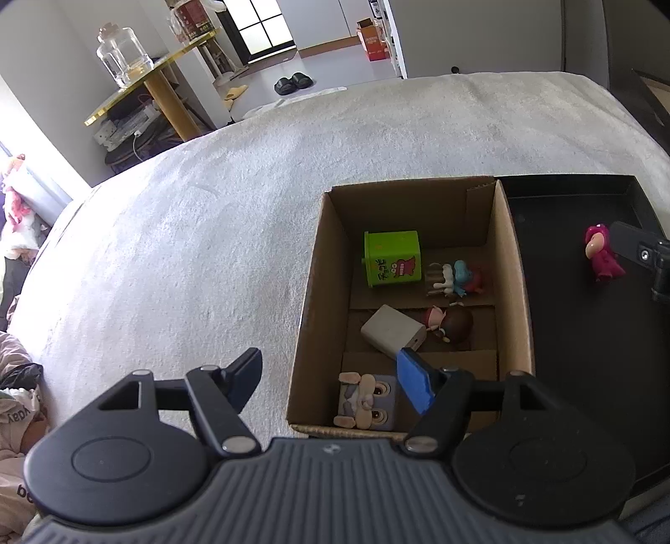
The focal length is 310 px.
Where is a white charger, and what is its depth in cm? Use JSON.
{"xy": [392, 331], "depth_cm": 25.6}
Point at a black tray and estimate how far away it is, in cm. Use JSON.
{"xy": [594, 344], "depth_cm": 20.9}
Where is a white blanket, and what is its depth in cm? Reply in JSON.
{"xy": [180, 267], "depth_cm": 43.5}
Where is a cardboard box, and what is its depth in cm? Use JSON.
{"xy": [375, 48], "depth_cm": 162.1}
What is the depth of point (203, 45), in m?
2.092
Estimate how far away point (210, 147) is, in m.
0.649
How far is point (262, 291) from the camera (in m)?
0.354
